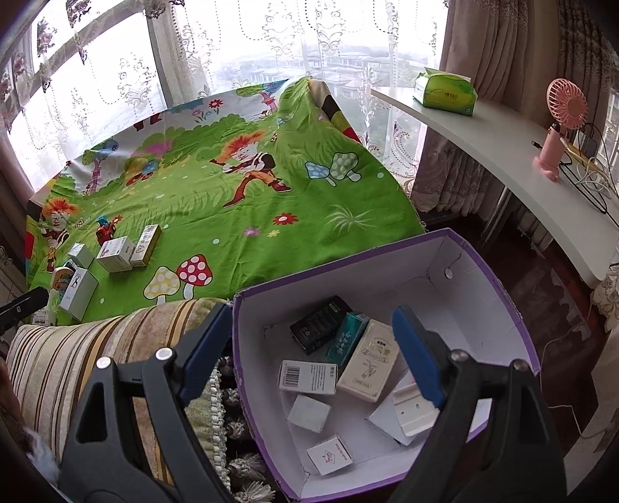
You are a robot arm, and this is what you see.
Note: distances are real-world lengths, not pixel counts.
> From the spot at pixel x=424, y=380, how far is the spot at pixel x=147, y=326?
22.0 cm
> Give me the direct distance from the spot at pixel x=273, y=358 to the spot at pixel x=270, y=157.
37.7 cm
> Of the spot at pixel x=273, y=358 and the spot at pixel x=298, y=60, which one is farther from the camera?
The spot at pixel x=298, y=60
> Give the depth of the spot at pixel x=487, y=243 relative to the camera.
65.0 cm
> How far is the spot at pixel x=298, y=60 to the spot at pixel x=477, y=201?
101.7 cm
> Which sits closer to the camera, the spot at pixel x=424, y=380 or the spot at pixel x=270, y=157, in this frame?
The spot at pixel x=424, y=380
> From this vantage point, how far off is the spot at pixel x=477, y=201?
97.4 cm
